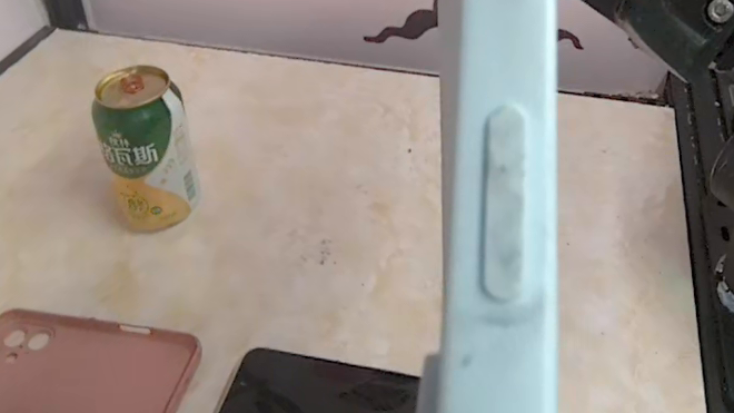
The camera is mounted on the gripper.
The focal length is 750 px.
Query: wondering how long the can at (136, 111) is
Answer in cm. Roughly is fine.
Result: 12 cm
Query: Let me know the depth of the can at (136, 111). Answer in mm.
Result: 556 mm
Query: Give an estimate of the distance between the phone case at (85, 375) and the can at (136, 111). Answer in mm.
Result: 174 mm
